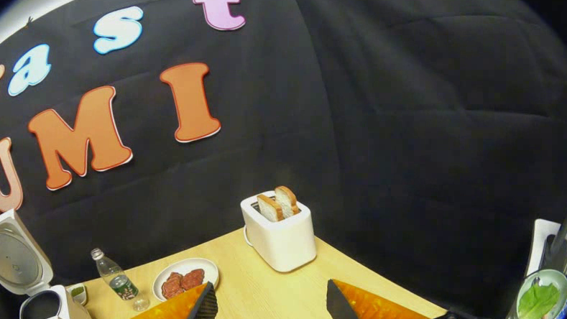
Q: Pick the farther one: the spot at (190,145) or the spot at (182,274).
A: The spot at (190,145).
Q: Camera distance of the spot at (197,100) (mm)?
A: Approximately 733 mm.
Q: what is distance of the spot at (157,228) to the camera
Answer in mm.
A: Approximately 702 mm.
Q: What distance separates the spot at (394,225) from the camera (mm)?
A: Approximately 789 mm.
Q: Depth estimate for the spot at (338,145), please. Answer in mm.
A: Approximately 943 mm.
